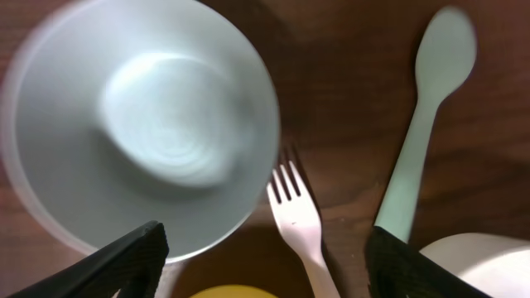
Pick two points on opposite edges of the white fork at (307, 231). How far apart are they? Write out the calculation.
True size ~ 2.4 cm
Edge pixels: (285, 241), (321, 226)
Apparent size = sqrt((321 - 285)**2 + (241 - 226)**2) = 39 px
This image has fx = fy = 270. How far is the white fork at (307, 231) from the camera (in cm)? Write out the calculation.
Depth = focal length * true size / apparent size = 270 * 2.4 / 39 = 16.6 cm
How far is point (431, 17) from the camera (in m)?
0.160
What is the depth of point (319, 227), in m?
0.163
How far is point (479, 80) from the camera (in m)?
0.163
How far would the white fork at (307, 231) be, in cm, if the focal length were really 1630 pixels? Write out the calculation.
Depth = focal length * true size / apparent size = 1630 * 2.4 / 39 = 100.3 cm
